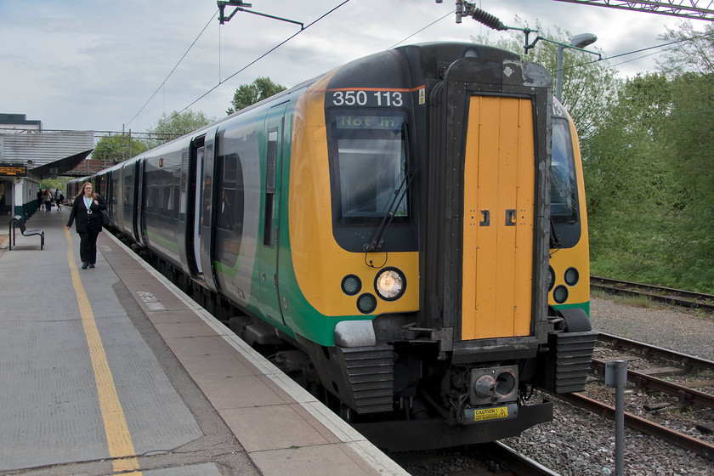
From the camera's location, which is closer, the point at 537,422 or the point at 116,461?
the point at 116,461

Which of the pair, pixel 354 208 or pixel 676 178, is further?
pixel 676 178

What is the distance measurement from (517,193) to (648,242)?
1864 centimetres

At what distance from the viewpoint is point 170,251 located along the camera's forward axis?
12.5 metres

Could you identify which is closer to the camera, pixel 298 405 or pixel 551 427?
pixel 298 405

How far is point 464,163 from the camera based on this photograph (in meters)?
4.78

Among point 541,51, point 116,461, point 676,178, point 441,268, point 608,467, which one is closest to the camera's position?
point 116,461

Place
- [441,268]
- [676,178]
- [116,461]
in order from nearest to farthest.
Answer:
[116,461] < [441,268] < [676,178]

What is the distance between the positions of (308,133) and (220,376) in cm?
234

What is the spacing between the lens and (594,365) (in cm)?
864

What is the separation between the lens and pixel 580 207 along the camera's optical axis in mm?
5766

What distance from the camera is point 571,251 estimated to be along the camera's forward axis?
5633 mm

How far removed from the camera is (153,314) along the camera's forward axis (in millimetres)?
8836

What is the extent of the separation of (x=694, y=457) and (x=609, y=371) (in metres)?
1.34

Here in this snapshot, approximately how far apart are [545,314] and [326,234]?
5.73 ft

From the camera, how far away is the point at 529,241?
495 cm

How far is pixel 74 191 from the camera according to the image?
217 feet

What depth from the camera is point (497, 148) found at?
15.9 ft

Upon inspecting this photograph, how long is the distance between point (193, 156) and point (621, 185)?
699 inches

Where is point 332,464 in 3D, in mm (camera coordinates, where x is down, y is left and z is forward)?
(1350, 144, 3969)

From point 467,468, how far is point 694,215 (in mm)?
16490

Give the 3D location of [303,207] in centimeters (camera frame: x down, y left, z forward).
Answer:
(-23, 41, 505)

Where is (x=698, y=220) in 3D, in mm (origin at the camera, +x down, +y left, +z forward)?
(-496, -9707, 18938)
